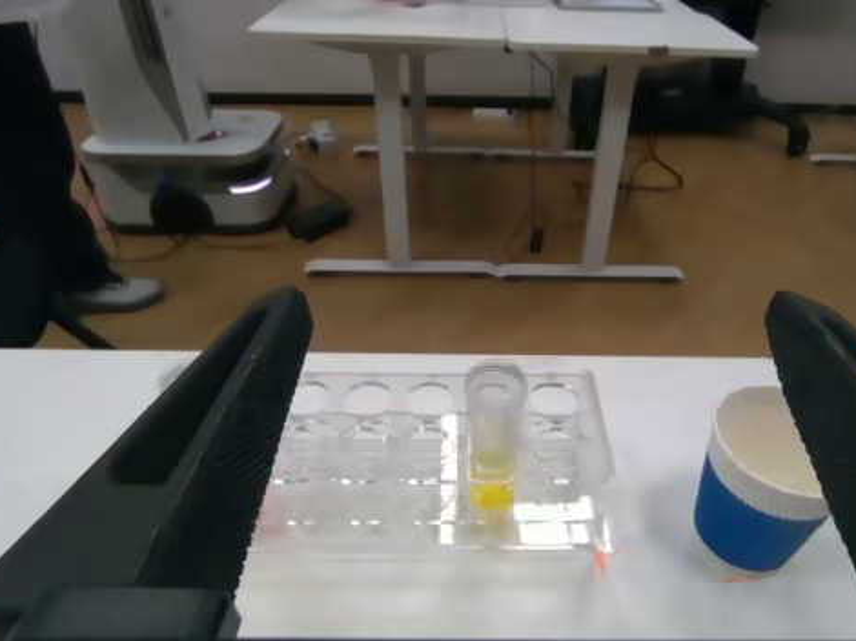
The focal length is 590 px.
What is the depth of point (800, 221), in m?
2.207
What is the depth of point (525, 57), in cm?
304.3
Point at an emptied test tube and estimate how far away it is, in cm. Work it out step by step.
Position in the image: (496, 383)
Endpoints: (468, 435), (521, 435)
Size in pixels = 521 − 468 = 53 px
Real size ≈ 2.7 cm
Distance from the camera = focal length × real size / size in pixels = 590 × 2.7 / 53 = 30.1 cm
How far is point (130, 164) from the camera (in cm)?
186.6
